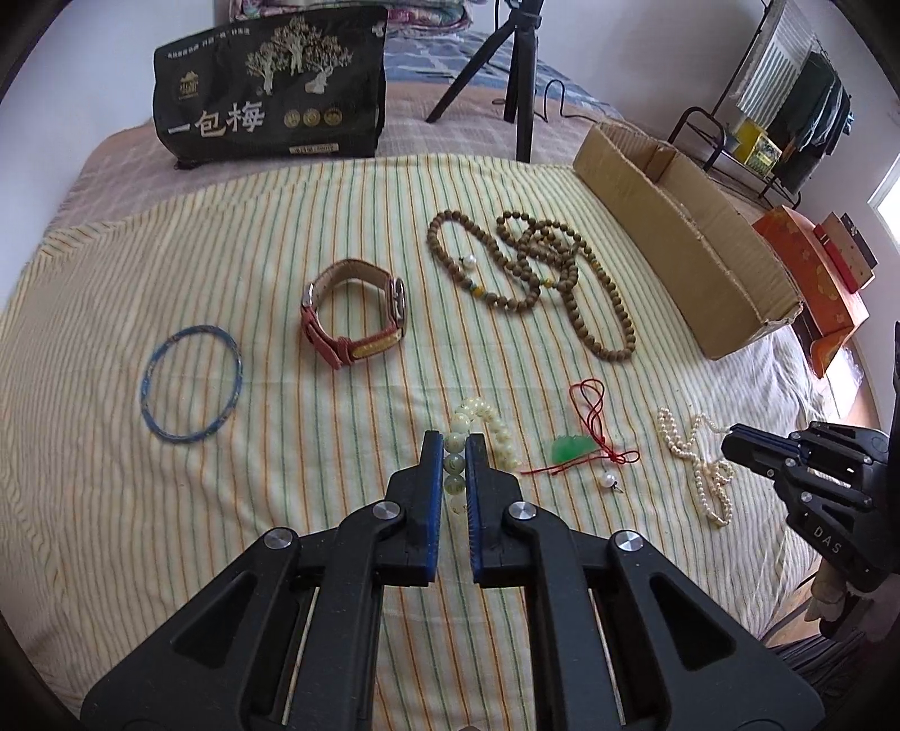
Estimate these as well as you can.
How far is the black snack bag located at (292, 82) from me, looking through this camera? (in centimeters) 20.2 centimeters
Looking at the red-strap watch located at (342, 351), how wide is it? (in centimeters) 5.7 centimeters
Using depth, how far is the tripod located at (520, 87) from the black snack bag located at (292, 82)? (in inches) 8.5 inches
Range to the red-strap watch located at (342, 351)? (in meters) 0.163 meters
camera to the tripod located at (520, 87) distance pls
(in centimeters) 26.6 centimeters
